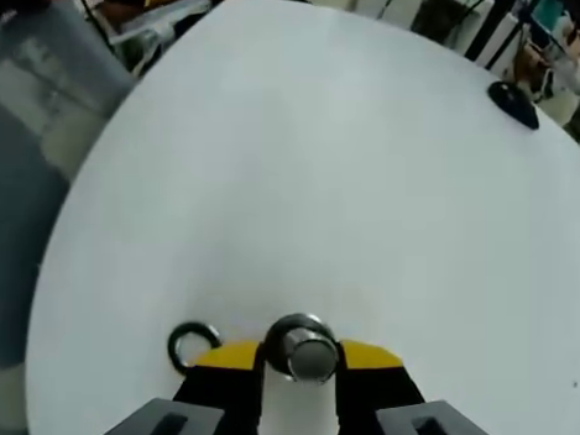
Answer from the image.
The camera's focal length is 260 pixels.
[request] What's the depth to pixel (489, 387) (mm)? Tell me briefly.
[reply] In this image, the depth of pixel (489, 387) is roughly 129 mm.
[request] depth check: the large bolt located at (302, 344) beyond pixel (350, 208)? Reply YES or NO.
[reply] NO
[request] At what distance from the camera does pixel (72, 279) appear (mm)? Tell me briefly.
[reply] Pixel (72, 279) is at a depth of 140 mm.
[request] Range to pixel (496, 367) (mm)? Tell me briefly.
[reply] The distance between the lens and pixel (496, 367) is 135 mm.
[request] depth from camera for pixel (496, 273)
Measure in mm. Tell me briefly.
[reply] Pixel (496, 273) has a depth from the camera of 166 mm.
